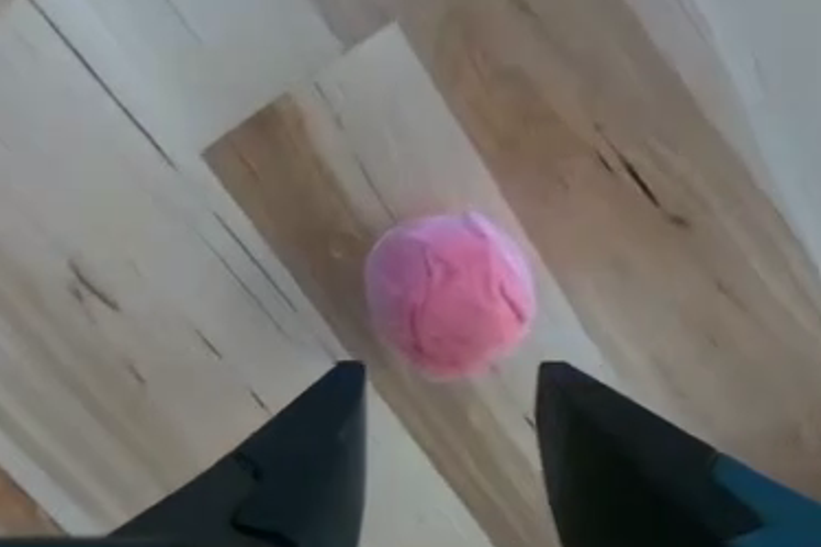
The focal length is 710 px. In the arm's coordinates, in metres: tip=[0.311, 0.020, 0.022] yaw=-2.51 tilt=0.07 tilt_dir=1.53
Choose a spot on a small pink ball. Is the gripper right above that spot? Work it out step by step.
Small pink ball: pixel (451, 297)
Where the gripper would land: (463, 351)
Error right in the image ~ -0.002 m
Error up in the image ~ 0.010 m
Image right, in the arm's axes = (cos(yaw), sin(yaw)) = (cos(-2.51), sin(-2.51)) = (-0.807, -0.590)
Image up, in the arm's axes = (-sin(yaw), cos(yaw)) = (0.590, -0.807)
Move = error right * image right + error up * image up = -0.002 * (-0.807, -0.590) + 0.010 * (0.590, -0.807) = (0.008, -0.007) m
Target = tip + move = (0.311, 0.020) + (0.008, -0.007) = (0.319, 0.013) m
Length of the move = sqrt(0.008**2 + (-0.007)**2) = 0.011 m
Lined up (within 0.02 m)? 0.011 < 0.02, so yes
